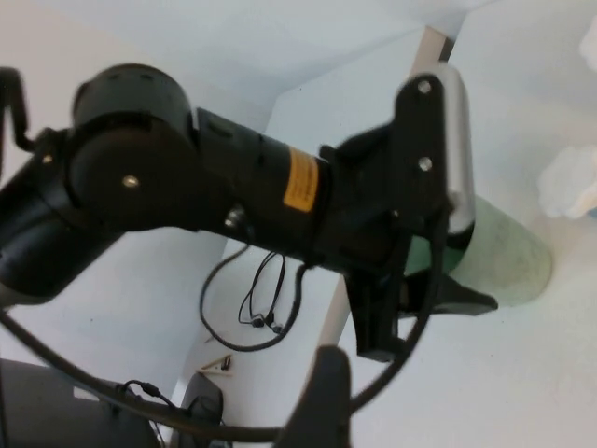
| pixel of the cup | (508, 257) |
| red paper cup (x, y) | No red paper cup in view |
